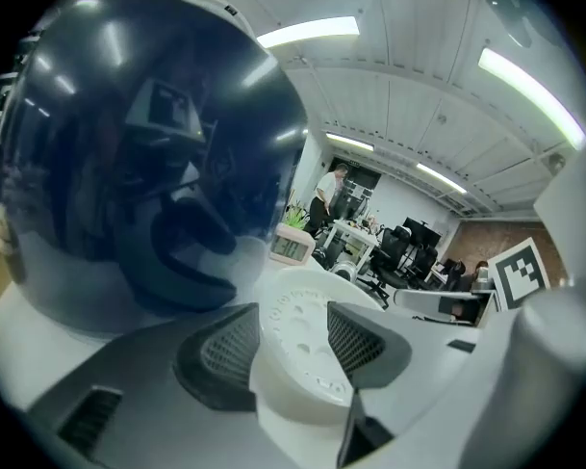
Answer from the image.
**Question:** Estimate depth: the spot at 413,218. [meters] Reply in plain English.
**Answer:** 3.69 m, roughly.

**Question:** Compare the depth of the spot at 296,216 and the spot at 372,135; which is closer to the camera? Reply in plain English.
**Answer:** That would be the spot at 296,216.

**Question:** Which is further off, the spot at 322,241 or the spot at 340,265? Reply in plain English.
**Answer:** the spot at 322,241

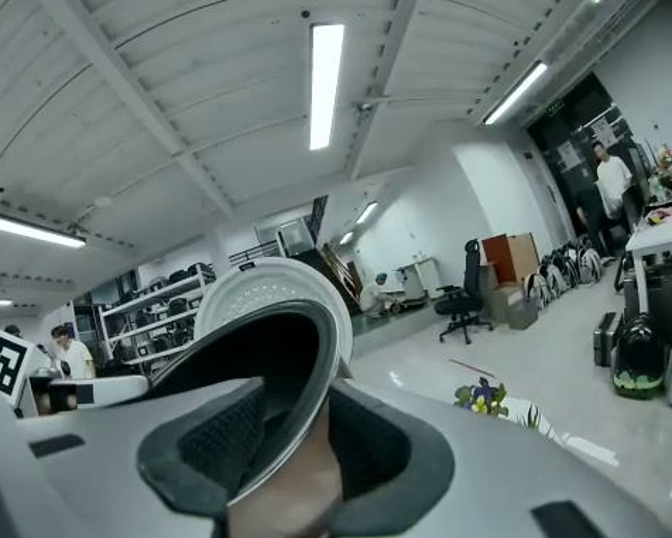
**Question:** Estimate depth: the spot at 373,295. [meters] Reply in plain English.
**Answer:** 3.95 m, roughly.

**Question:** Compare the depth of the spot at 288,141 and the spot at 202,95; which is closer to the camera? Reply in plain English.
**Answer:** That would be the spot at 202,95.

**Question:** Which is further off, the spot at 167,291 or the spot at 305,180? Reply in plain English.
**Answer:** the spot at 305,180

